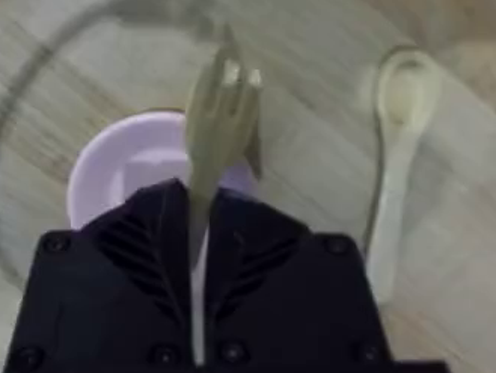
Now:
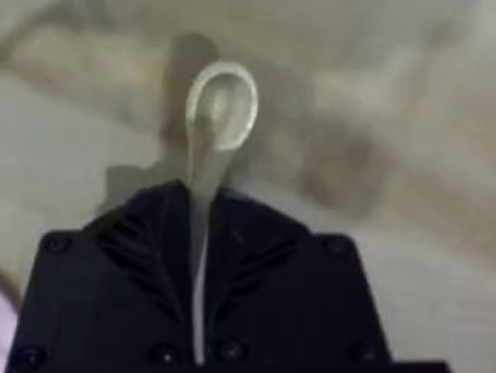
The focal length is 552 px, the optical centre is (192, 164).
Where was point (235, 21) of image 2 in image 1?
out of view
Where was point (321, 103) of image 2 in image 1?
out of view
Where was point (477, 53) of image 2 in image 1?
out of view
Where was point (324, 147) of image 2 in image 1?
out of view
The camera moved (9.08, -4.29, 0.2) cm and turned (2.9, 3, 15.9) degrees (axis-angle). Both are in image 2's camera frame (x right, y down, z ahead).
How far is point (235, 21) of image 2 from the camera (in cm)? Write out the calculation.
In image 1: out of view, so can't triangulate
Depth ≈ 22.0 cm
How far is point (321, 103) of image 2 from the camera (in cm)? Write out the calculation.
In image 1: out of view, so can't triangulate
Depth ≈ 23.2 cm
